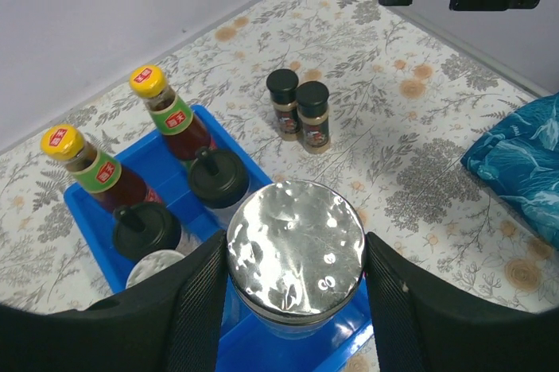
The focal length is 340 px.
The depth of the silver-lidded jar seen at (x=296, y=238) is 5.3 inches.
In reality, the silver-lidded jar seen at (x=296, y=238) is 2.2 inches wide.
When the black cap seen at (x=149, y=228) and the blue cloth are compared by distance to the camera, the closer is the black cap.
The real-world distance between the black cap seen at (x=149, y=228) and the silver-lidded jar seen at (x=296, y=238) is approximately 9.7 inches.
